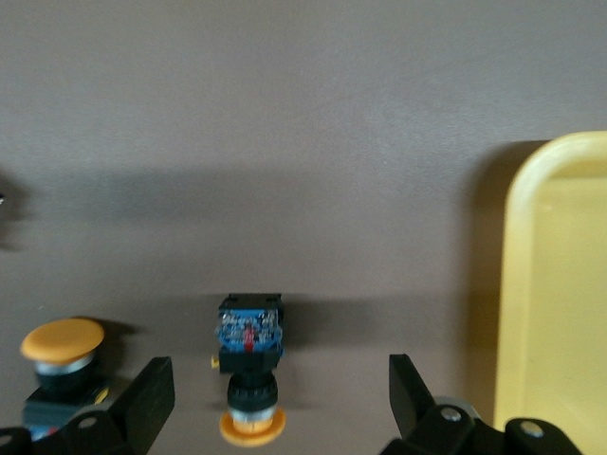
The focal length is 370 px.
Depth to the surface at x=91, y=394, please. -> 22cm
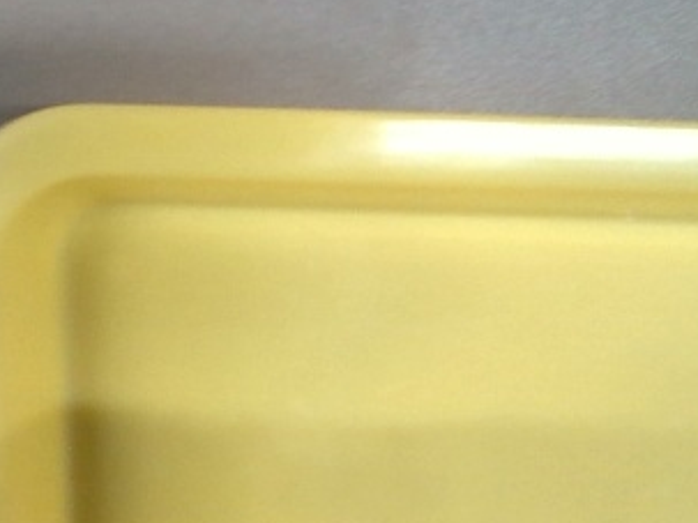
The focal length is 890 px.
Depth to the surface at x=620, y=148, please. -> 19cm
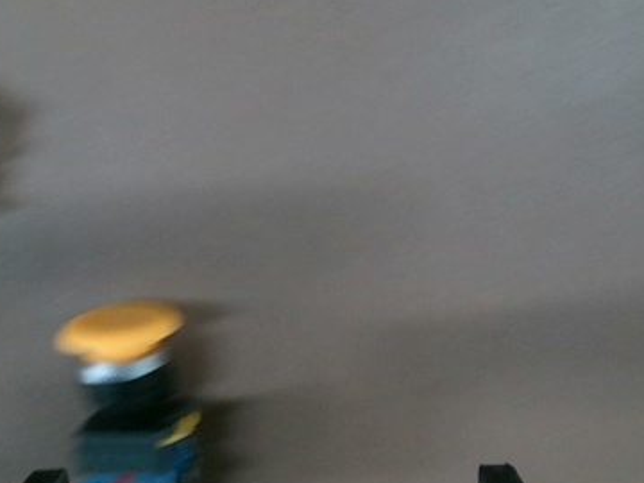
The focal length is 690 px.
Depth to the surface at x=553, y=217, please. -> 24cm
